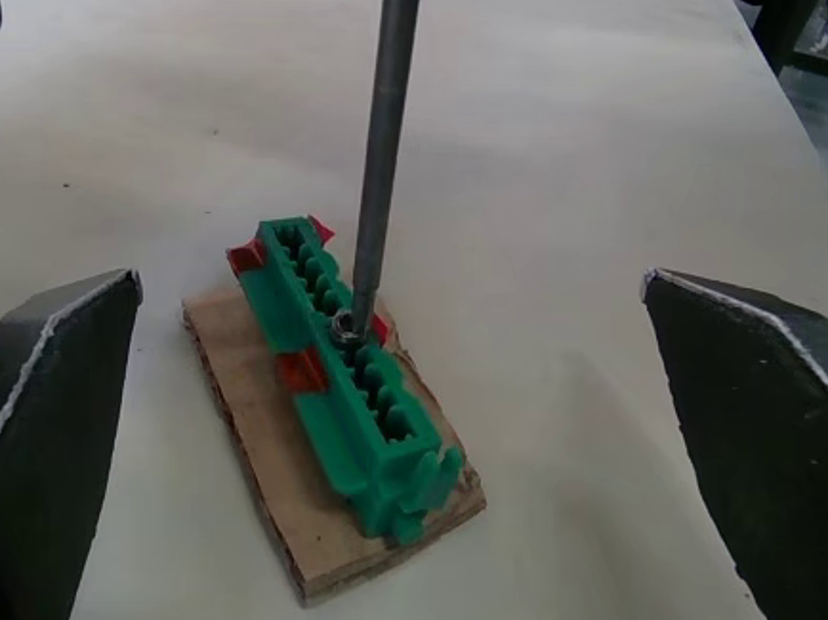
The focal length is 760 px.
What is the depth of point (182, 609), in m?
0.086
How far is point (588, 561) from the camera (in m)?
0.094
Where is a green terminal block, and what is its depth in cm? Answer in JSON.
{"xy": [376, 441], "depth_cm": 8.8}
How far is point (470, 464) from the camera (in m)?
0.102
